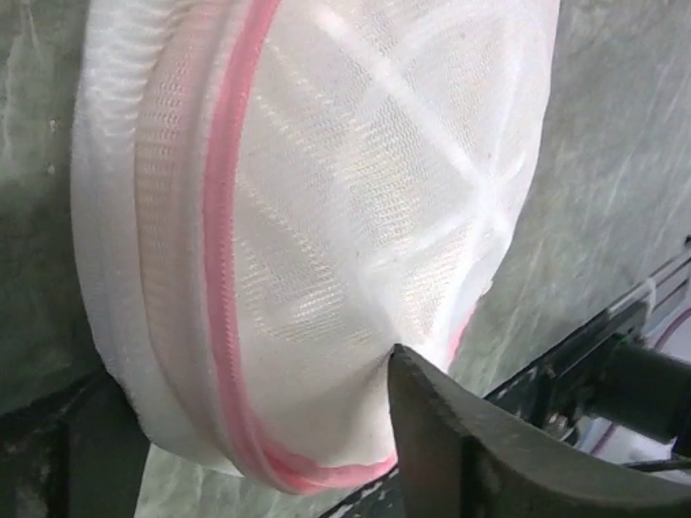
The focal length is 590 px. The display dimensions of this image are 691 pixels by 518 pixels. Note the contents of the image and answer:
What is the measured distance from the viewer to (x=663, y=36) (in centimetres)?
38.2

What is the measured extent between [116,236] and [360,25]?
6.1 cm

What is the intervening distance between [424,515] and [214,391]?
1.76 inches

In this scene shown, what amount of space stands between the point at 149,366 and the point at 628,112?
356 mm

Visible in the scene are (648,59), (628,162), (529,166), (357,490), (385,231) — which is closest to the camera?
(385,231)

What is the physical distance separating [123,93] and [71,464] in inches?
2.44

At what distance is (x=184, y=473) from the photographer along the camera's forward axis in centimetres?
16.9

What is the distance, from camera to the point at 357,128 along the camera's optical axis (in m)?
0.119

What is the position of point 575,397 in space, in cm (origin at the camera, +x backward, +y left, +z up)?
(-42.9, -16.3, -9.9)

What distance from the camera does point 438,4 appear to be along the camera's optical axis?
126 mm

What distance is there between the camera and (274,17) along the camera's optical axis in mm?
103

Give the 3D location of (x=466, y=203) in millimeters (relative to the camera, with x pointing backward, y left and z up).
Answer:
(-147, -29, 13)

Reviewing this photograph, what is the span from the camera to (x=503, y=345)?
33.2cm

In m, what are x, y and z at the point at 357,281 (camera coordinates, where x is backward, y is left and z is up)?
(-0.128, -0.002, -0.005)

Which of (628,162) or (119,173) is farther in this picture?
(628,162)

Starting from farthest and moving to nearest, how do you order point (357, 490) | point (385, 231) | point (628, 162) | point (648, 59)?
1. point (628, 162)
2. point (648, 59)
3. point (357, 490)
4. point (385, 231)

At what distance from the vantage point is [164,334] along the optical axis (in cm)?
10.6

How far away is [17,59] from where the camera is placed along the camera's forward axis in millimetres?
106

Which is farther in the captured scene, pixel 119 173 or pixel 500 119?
pixel 500 119

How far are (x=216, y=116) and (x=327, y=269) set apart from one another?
4.1cm

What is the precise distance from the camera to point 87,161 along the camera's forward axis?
0.100 metres

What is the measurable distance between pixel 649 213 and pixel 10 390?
0.482m

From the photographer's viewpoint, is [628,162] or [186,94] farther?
[628,162]
